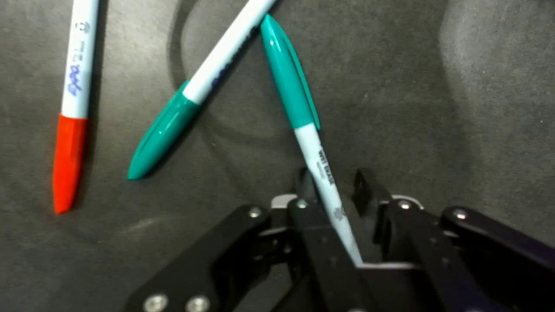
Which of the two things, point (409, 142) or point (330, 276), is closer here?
point (330, 276)

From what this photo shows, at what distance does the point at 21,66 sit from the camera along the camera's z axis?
0.157 metres

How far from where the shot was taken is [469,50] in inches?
6.08

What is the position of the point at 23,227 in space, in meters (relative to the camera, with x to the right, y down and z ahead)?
(-0.138, 0.039, 0.173)

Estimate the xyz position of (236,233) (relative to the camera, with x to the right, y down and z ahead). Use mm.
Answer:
(-14, 26, 105)

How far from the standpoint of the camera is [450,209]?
0.407 ft

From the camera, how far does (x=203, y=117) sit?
0.161 meters

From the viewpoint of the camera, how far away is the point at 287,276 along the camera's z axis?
0.179m

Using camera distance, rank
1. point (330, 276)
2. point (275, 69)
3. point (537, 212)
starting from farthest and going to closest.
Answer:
point (537, 212)
point (275, 69)
point (330, 276)

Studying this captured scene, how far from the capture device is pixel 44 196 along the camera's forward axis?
16.9cm

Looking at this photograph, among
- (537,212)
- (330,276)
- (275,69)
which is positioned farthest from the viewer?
(537,212)

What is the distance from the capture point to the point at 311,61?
0.156 meters

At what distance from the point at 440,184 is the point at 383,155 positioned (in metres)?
0.035

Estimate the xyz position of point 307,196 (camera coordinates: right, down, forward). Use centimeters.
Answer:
(1.3, 1.7, 13.7)

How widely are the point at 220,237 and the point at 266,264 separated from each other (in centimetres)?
2.6

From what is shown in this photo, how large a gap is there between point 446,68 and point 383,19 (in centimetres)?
3.9

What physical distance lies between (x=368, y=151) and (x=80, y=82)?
0.144 m

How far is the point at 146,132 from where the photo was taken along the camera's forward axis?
0.158 meters

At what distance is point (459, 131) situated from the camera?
0.162 metres

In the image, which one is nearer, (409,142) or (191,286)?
(191,286)

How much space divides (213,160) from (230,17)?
0.071 metres

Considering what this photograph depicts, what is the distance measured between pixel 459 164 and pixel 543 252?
0.239 feet
